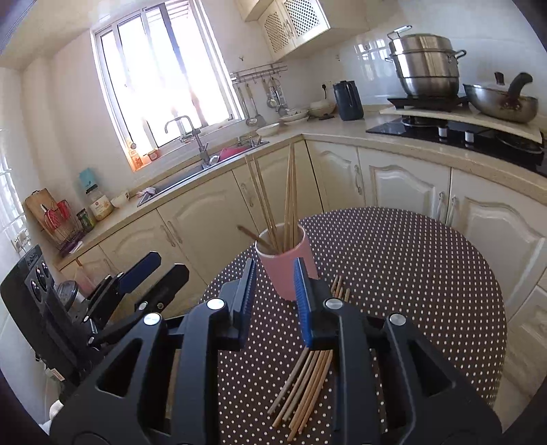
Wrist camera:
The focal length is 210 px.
The range offset of the spot at (120, 143) beyond the spot at (380, 61) is 240 mm.
The distance between the camera and the spot at (210, 351) comes out to 53 mm.
The spot at (439, 162) is at a depth of 439 mm.
